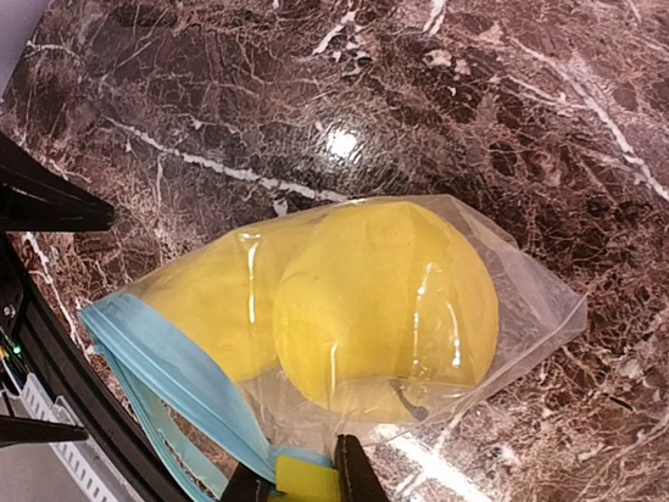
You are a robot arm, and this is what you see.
Estimate the camera's range to the spot at (35, 35).
[A] 21.7 centimetres
[B] 12.4 centimetres
[C] 66.6 centimetres
[D] 38.0 centimetres

D

How much distance separates the camera from the spot at (7, 477)?
[A] 8.4 centimetres
[B] 74.0 centimetres
[C] 35.9 centimetres
[D] 17.4 centimetres

C

please estimate depth for the spot at (508, 361)
[A] 19.7 centimetres
[B] 10.4 centimetres
[C] 37.5 centimetres

A

Can you tell how far the spot at (641, 244) is from the camera?
[A] 18.0 centimetres
[B] 12.8 centimetres

A

